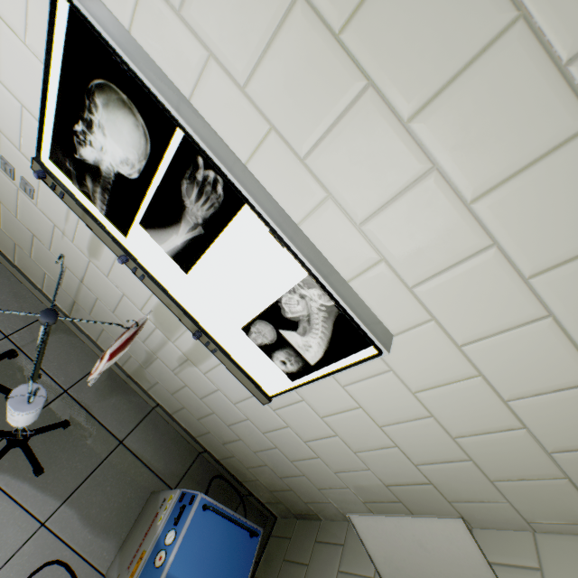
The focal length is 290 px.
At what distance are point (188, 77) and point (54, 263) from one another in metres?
1.50

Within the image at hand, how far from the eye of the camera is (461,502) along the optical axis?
128 cm

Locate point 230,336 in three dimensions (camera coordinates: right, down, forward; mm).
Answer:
(-245, 199, 1215)

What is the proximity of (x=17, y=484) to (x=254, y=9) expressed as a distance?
242cm

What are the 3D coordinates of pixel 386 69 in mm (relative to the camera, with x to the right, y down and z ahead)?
(221, -494, 652)

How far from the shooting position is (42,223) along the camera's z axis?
157cm

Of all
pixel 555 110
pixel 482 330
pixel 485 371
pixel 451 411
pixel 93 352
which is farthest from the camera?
pixel 93 352

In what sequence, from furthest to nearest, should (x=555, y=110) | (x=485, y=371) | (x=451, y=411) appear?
1. (x=451, y=411)
2. (x=485, y=371)
3. (x=555, y=110)

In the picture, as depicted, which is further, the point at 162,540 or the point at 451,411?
the point at 162,540

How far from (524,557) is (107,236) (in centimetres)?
211

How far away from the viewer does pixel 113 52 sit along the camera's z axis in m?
0.78

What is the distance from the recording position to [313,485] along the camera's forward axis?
5.82 ft

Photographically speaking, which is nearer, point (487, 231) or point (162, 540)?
point (487, 231)

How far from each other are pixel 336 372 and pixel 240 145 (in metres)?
0.82

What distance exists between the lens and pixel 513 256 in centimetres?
73

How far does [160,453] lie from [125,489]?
0.90 ft

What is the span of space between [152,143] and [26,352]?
6.02ft

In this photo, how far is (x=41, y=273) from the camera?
188cm

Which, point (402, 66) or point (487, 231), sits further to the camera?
point (487, 231)

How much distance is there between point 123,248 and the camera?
3.94 ft

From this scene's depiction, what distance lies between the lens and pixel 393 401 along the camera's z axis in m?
1.15

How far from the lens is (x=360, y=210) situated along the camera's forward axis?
832 mm

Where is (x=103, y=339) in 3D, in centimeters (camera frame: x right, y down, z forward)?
(-128, 34, 199)
